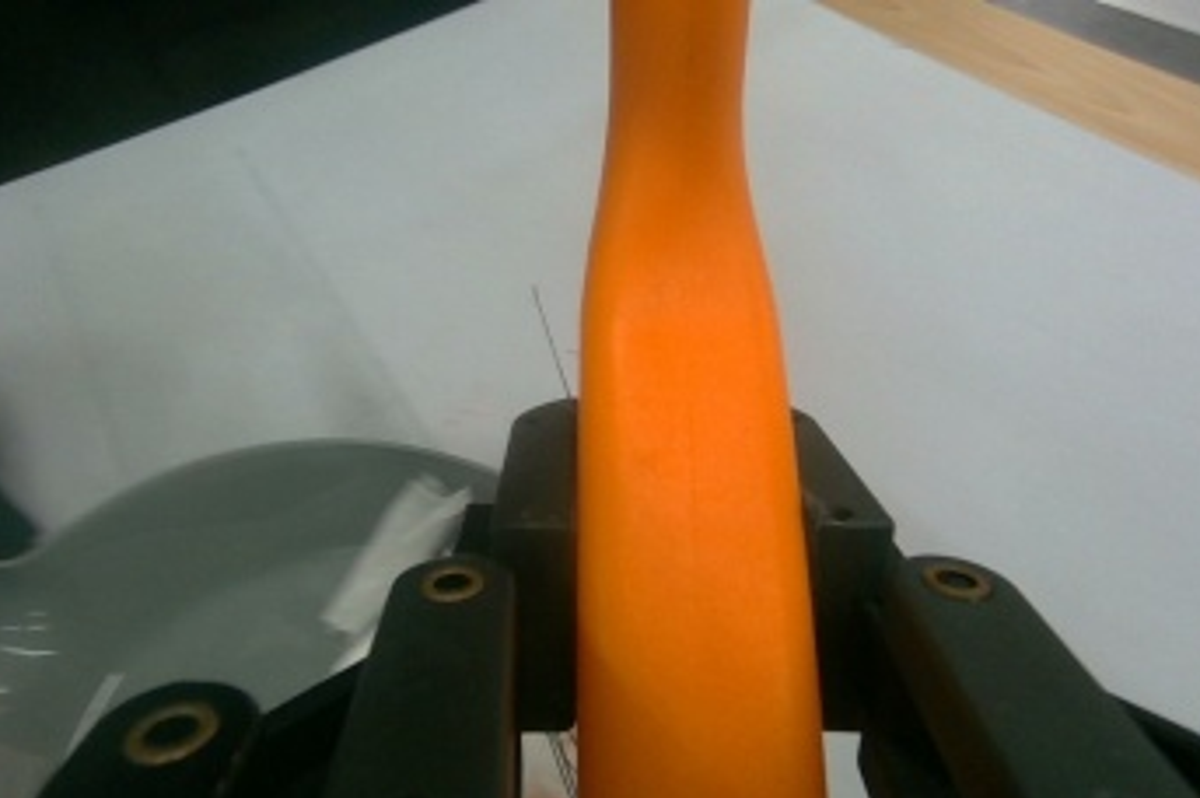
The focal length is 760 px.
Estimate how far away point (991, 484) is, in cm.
22.6
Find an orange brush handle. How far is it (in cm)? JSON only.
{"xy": [701, 743], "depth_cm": 6.6}
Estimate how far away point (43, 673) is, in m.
0.212
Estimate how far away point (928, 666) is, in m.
0.063
